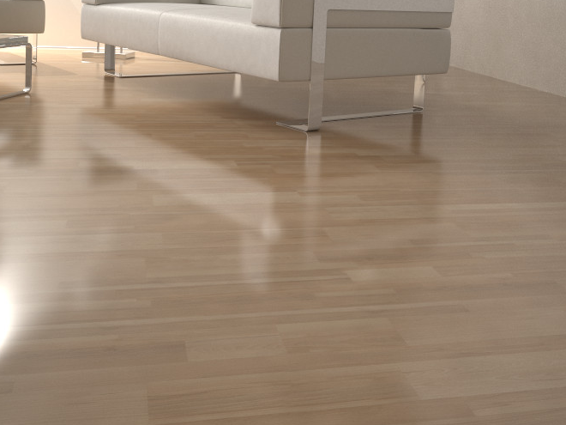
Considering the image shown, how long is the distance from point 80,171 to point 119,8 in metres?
1.70

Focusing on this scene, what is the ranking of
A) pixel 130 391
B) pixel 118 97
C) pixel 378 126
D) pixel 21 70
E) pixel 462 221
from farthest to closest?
pixel 21 70, pixel 118 97, pixel 378 126, pixel 462 221, pixel 130 391

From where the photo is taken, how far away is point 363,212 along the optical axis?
5.90 feet

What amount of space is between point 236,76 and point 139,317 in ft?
9.94

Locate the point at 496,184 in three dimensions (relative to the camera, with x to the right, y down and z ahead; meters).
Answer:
(0.60, -0.08, 2.10)

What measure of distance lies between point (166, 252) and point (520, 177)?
1154 millimetres

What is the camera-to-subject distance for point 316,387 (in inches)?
41.5

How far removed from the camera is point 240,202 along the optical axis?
1.84m

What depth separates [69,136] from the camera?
2.47m

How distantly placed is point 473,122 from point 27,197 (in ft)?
6.14

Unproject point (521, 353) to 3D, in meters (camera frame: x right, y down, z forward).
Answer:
(0.35, 0.20, 1.16)

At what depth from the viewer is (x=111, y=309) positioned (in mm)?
1257

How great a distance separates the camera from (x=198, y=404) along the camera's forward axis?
3.31 ft

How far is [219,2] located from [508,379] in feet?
10.3

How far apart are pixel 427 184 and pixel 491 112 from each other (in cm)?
141

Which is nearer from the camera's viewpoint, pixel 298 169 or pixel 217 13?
pixel 298 169

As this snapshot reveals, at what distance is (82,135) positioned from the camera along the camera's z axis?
2494 mm

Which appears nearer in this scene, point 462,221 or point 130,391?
point 130,391

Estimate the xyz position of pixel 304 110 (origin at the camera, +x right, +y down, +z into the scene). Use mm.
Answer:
(87, -424, 3150)

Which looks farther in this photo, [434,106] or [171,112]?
[434,106]

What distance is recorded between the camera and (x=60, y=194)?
1846 mm

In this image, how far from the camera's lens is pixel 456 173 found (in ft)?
7.24

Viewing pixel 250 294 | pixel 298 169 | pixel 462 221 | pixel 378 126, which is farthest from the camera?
pixel 378 126
